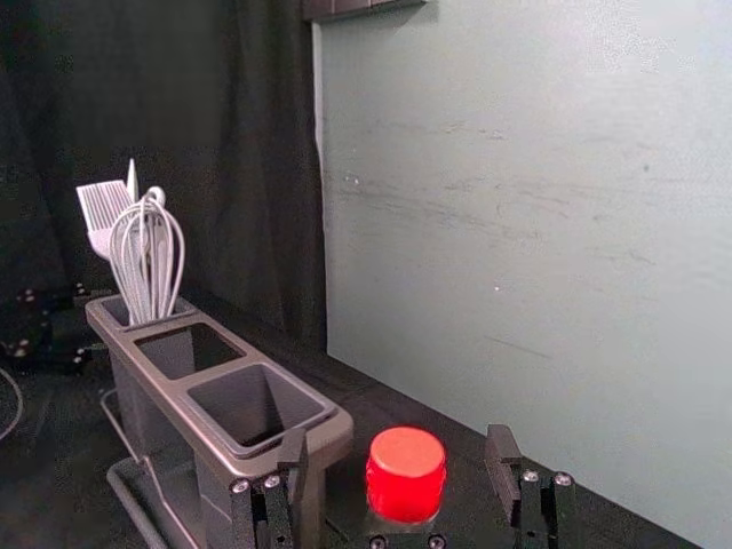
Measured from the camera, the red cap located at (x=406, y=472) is 17.1 cm away.
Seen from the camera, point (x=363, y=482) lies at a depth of 40.0 cm.
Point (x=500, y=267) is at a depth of 74.3 cm.
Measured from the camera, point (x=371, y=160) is 88.3 cm away.
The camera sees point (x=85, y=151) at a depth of 76.3 cm.
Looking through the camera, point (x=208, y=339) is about 29.4 cm away.
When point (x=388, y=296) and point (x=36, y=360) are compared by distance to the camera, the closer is point (x=36, y=360).
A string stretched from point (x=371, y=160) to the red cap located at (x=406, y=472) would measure 77.2 cm.
